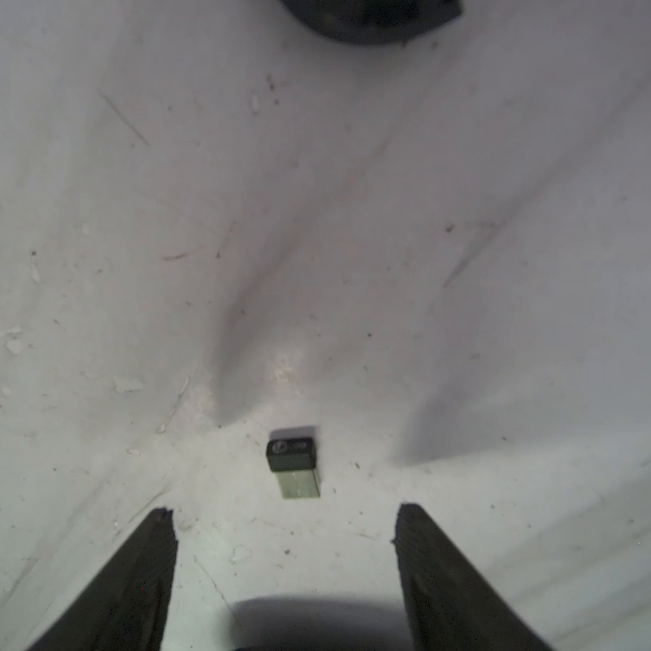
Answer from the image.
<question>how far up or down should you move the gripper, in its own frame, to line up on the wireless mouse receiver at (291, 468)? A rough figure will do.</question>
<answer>up 2 mm</answer>
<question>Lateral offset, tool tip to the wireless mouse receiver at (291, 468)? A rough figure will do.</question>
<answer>right 2 mm</answer>
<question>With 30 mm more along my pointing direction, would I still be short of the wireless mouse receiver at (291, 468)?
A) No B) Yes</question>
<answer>A) No</answer>
